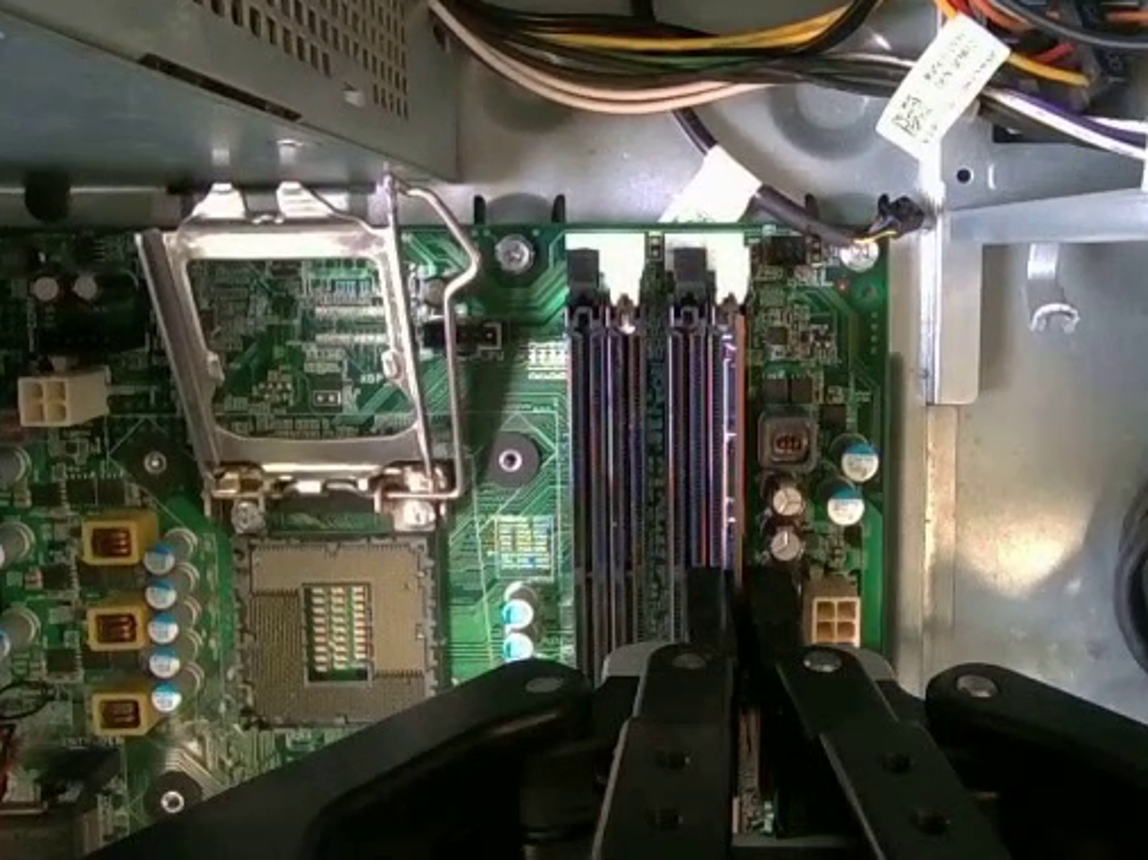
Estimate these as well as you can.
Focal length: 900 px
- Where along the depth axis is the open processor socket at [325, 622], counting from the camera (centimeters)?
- Approx. 19.2 cm.
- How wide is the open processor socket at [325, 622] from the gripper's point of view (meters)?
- Approx. 0.040 m.
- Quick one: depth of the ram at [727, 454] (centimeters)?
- Approx. 17.8 cm.
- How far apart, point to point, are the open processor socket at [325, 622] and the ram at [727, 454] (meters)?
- Approx. 0.095 m.
